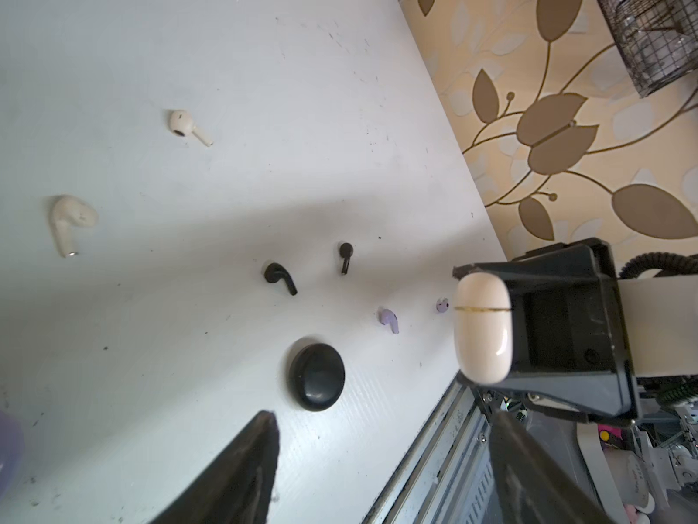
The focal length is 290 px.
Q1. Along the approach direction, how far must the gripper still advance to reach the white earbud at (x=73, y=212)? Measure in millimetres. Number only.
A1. 106

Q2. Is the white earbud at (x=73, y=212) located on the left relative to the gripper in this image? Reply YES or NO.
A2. YES

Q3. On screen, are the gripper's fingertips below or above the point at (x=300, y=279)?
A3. below

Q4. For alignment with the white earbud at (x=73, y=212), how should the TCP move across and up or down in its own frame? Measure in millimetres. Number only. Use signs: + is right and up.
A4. [-182, 35]

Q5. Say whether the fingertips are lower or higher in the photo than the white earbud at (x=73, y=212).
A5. lower

